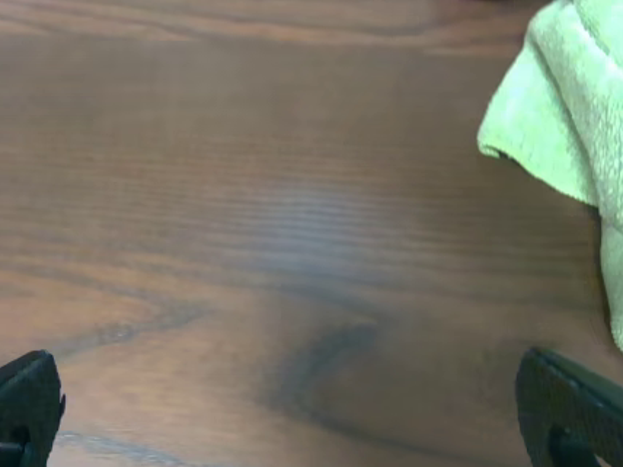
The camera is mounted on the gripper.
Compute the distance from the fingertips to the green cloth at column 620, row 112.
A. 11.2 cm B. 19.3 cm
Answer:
B.
